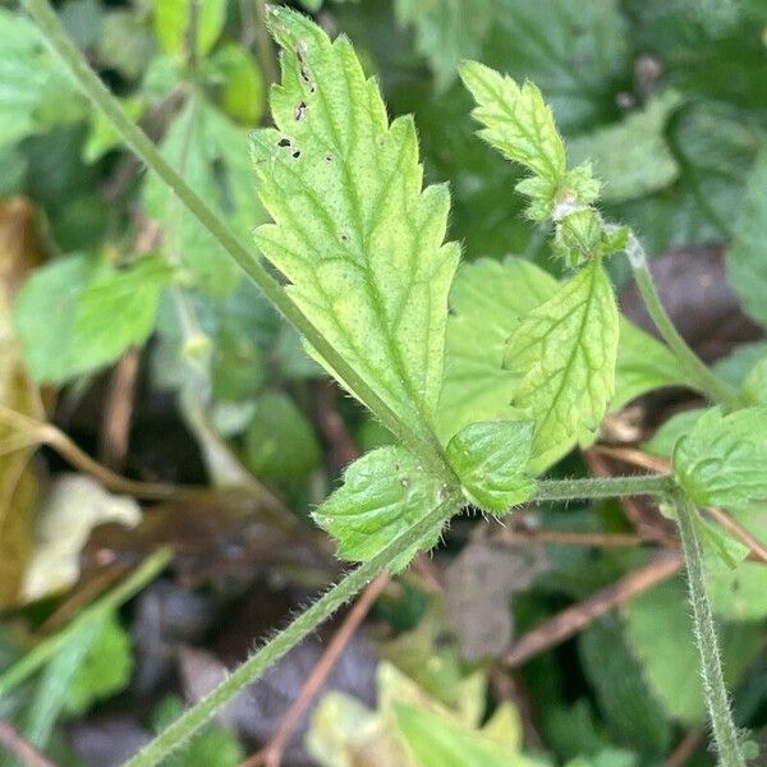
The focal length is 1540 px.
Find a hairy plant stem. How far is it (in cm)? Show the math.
Pixel: (671, 333)
Edge pixels: (627, 246), (728, 408)
Apparent size = √((728 − 627)² + (408 − 246)²) = 191 px
True size ≈ 2.2 cm
Distance from the camera = focal length × true size / apparent size = 1540 × 2.2 / 191 = 17.7 cm
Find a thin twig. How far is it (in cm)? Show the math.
Pixel: (317, 676)
Edge pixels: (256, 766), (384, 572)
Apparent size = √((384 − 256)² + (766 − 572)²) = 232 px
True size ≈ 3.6 cm
Distance from the camera = focal length × true size / apparent size = 1540 × 3.6 / 232 = 23.9 cm
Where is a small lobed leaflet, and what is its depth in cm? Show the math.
Pixel: (356, 219)
Edge pixels: (283, 8), (425, 437)
Apparent size = √((425 − 283)² + (437 − 8)²) = 452 px
True size ≈ 4.5 cm
Distance from the camera = focal length × true size / apparent size = 1540 × 4.5 / 452 = 15.3 cm
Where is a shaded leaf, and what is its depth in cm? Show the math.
Pixel: (568, 362)
Edge pixels: (542, 464), (591, 262)
Apparent size = √((591 − 542)² + (464 − 262)²) = 208 px
True size ≈ 2.1 cm
Distance from the camera = focal length × true size / apparent size = 1540 × 2.1 / 208 = 15.5 cm
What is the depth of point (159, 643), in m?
0.261
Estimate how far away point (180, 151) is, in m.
0.223
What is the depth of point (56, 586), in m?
0.267
